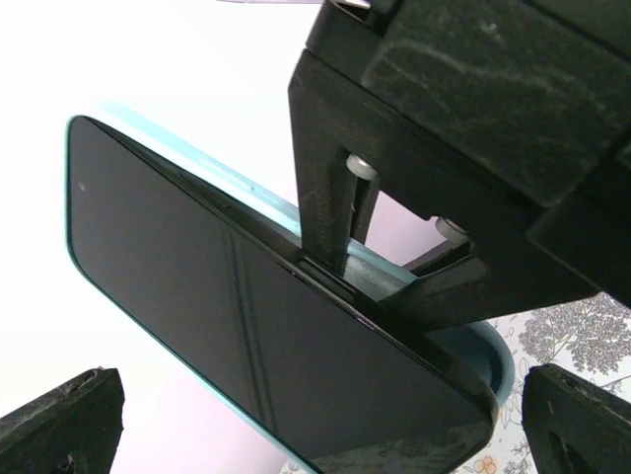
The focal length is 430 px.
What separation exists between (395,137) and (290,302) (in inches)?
2.25

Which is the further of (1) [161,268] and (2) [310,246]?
(1) [161,268]

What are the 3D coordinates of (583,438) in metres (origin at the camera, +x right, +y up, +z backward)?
(0.046, -0.035, -0.074)

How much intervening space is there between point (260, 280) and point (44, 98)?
1.041 ft

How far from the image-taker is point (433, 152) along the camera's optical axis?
0.067 metres

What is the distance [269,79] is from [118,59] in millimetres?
135

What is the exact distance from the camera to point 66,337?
1.177 ft

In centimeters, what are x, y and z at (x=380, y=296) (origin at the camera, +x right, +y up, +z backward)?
(1.7, -1.6, -11.3)

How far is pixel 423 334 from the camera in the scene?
0.342 ft

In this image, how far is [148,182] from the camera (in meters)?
0.120

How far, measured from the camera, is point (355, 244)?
0.379 feet

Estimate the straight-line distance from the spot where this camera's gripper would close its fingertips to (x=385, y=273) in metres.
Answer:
0.035

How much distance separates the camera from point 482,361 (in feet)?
0.352

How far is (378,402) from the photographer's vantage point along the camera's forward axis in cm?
11.2

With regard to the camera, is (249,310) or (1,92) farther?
(1,92)

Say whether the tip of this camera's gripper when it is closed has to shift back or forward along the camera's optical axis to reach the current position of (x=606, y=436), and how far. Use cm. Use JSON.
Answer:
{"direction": "back", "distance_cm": 2.8}

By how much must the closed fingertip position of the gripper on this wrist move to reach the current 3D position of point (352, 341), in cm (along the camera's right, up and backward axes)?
(0.8, 0.8, -1.2)

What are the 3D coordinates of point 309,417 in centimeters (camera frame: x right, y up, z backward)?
(-0.2, -5.5, -13.0)

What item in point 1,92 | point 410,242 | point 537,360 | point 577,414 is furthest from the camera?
point 410,242

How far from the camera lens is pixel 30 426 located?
0.219 ft

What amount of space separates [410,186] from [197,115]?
35.1 cm

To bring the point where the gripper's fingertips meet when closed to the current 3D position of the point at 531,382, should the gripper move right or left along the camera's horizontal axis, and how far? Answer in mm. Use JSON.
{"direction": "right", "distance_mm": 45}

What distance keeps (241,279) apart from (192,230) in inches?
0.77

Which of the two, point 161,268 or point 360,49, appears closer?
point 360,49

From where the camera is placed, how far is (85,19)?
0.337 meters

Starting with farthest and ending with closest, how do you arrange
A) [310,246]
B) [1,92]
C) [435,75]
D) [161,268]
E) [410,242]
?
1. [410,242]
2. [1,92]
3. [161,268]
4. [310,246]
5. [435,75]

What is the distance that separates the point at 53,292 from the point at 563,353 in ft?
1.390
